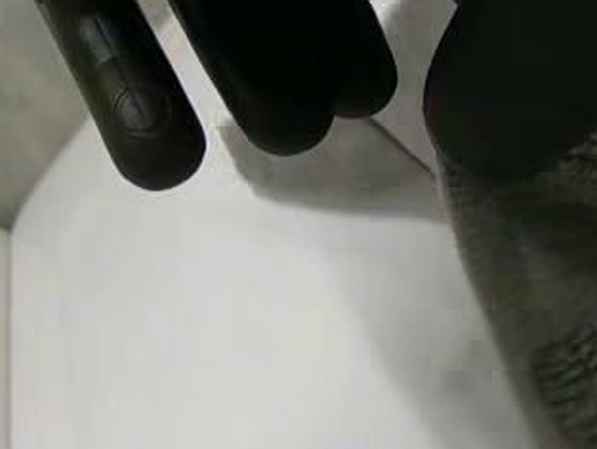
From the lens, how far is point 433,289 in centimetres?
26.5

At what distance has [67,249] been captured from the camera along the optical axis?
0.59 m

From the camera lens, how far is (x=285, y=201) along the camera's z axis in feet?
1.24

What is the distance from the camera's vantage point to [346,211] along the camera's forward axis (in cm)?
33.2

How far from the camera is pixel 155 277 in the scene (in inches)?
17.78

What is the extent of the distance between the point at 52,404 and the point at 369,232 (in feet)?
0.88

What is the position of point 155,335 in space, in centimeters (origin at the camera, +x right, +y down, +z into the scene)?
(-7.6, 5.9, 41.7)

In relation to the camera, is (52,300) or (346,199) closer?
(346,199)

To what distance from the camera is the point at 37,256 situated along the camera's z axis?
2.116 feet

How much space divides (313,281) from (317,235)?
24 mm

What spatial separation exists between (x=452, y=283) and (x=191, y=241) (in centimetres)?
21.1

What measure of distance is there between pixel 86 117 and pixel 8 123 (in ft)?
0.23

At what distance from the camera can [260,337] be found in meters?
0.34

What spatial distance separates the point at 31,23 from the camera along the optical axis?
0.69m

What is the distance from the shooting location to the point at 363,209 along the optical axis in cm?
32.2

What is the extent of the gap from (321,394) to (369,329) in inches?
1.19

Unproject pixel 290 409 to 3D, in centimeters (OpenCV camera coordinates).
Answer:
(-0.2, 7.1, 29.7)

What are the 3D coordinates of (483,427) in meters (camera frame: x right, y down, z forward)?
(0.055, 0.060, 0.223)

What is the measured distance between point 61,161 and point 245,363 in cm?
46.0
